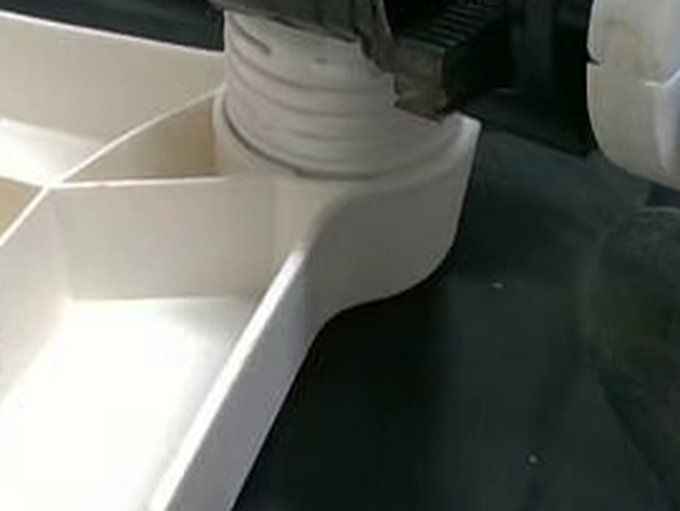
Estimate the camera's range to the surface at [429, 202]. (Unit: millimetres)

204 mm

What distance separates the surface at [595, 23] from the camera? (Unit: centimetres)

12.9 cm

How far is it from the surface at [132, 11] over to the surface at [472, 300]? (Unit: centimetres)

14.0 cm

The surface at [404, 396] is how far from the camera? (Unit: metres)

0.198 m

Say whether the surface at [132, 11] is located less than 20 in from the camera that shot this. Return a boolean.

true

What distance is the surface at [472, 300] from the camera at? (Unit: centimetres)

21.5 cm

